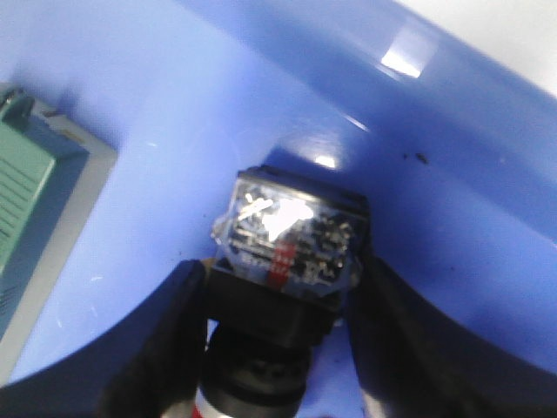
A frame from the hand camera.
Prompt: Could you estimate how far the green flat block seen at x=22, y=196 is from the camera in mm? Answer in a sentence.
Response: It's 113 millimeters away.

Prompt: Need depth of the small push-button switch seen at x=287, y=239 from the camera. Use mm. Tell me briefly.
Response: About 103 millimeters from the camera.

Prompt: Please give distance of the point at x=108, y=18 from the green flat block seen at x=22, y=196. Use mm. Tell me briefly.
Response: Around 59 millimeters.

Prompt: How far does the point at x=130, y=221 lie from the point of view of this shot in mm? Answer in a sentence.
Response: The camera is 141 millimeters from the point at x=130, y=221.

